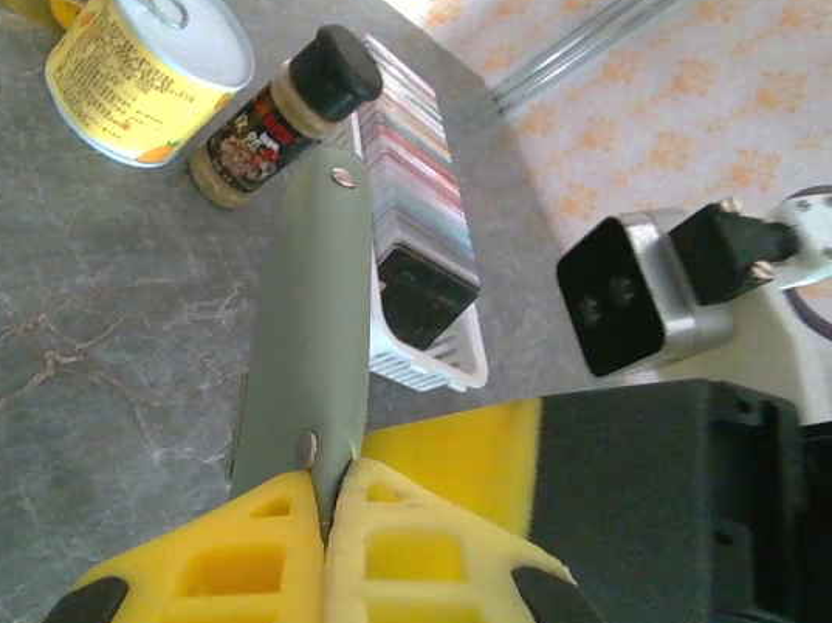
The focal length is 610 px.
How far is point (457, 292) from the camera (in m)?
0.376
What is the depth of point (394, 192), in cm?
35.7
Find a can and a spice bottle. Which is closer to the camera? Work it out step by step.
Can: pixel (155, 53), depth ≈ 24.6 cm
Spice bottle: pixel (321, 87), depth ≈ 27.3 cm
Compare the depths: 24.6 < 27.3
Answer: can
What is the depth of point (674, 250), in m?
0.164
